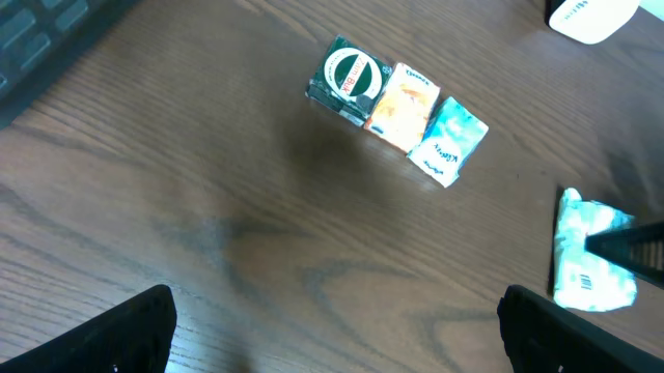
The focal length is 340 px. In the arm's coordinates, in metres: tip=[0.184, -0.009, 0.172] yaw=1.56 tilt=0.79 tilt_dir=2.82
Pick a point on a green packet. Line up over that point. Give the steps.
Green packet: pixel (347, 83)
Where the gripper would land: (263, 292)
Gap right in the image ≈ 0.058 m
Gap up in the image ≈ 0.182 m
Image right, in the arm's axes = (cos(yaw), sin(yaw)) = (cos(1.56), sin(1.56)) = (0.011, 1.000)
Image up, in the arm's axes = (-sin(yaw), cos(yaw)) = (-1.000, 0.011)
Move = gap right · image right + gap up · image up = 0.058 · (0.011, 1.000) + 0.182 · (-1.000, 0.011) = (-0.181, 0.060) m
Target = tip + move = (0.184, -0.009) + (-0.181, 0.060) = (0.003, 0.051) m
Distance to move = √((-0.181)² + 0.060²) = 0.191 m
Already lined up (within 0.02 m)? 0.191 ≥ 0.02, so no
